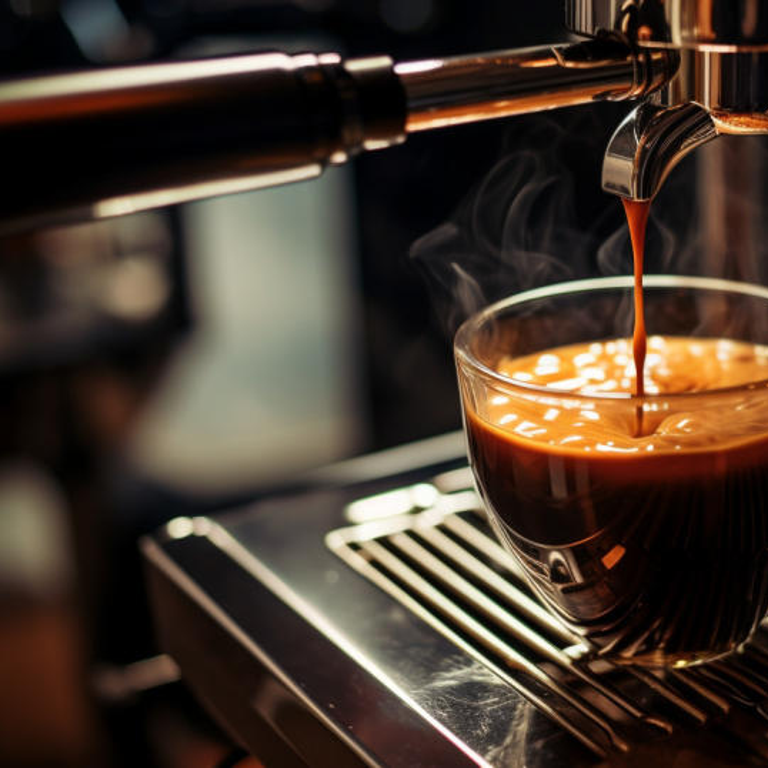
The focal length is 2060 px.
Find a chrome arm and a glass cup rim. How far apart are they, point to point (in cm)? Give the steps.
Chrome arm: pixel (528, 80), depth ≈ 38.6 cm
Glass cup rim: pixel (654, 283), depth ≈ 46.8 cm
Gap in the image plane ≈ 4.3 cm
Depth gap = 46.8 − 38.6 = 8.2 cm
Straight-line distance = √(gap in the image plane² + depth gap²) = √(4.3² + 8.2²) = 9.3 cm
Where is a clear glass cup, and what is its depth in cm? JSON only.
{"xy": [685, 473], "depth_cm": 40.5}
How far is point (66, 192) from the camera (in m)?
0.33
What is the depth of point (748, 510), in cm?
41.4
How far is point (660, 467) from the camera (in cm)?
40.4
